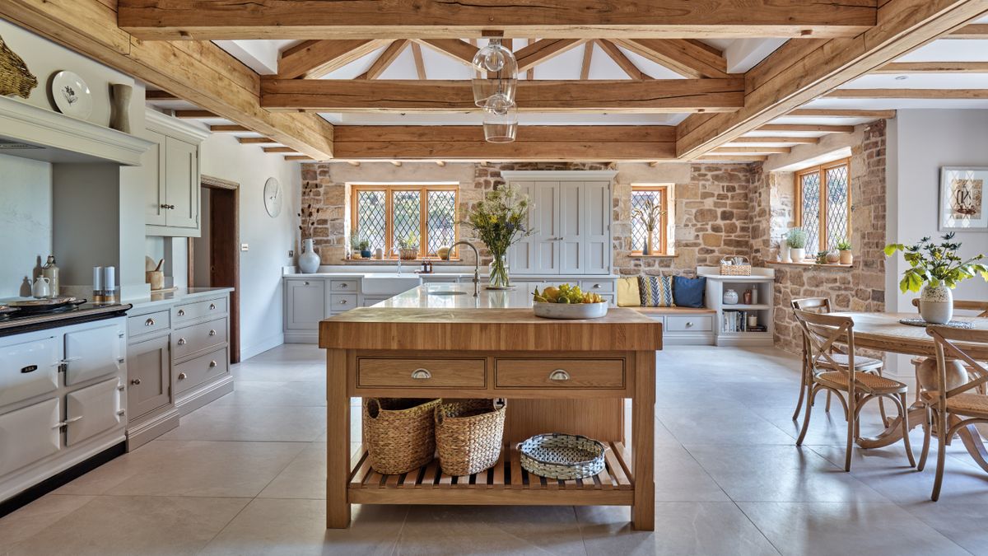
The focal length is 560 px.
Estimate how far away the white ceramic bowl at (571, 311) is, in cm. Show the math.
Endpoints: (533, 310), (607, 310)
Actual size ≈ 33.2 cm
Size in pixels = 607 - 533 = 74 px
Depth = focal length · actual size / size in pixels = 560 · 33.2 / 74 = 251.2 cm
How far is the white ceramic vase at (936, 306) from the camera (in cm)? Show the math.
Endpoints: (936, 285), (936, 324)
Actual size ≈ 24.7 cm
Size in pixels = 324 - 285 = 39 px
Depth = focal length · actual size / size in pixels = 560 · 24.7 / 39 = 354.7 cm
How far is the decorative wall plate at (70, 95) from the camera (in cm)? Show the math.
Endpoints: (71, 71), (71, 117)
Actual size ≈ 25.9 cm
Size in pixels = 117 - 71 = 46 px
Depth = focal length · actual size / size in pixels = 560 · 25.9 / 46 = 315.3 cm
